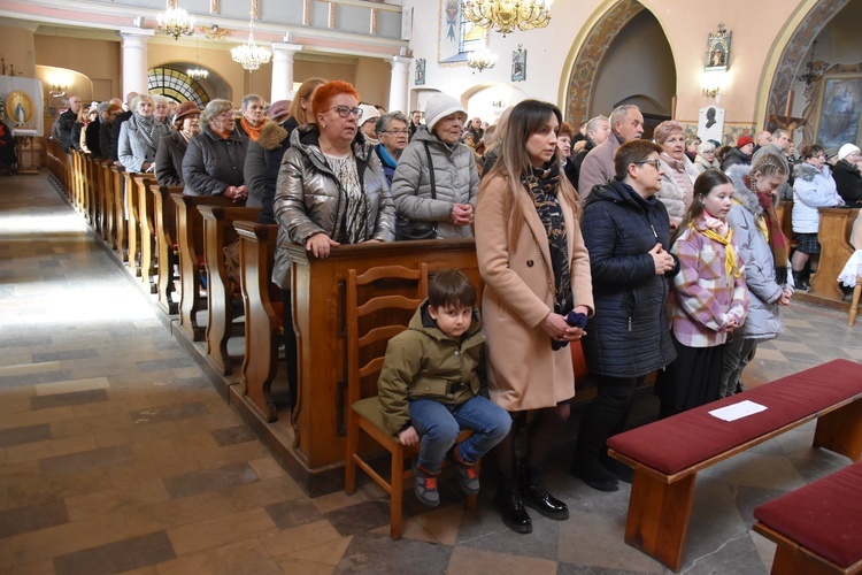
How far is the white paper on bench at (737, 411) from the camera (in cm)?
268.8
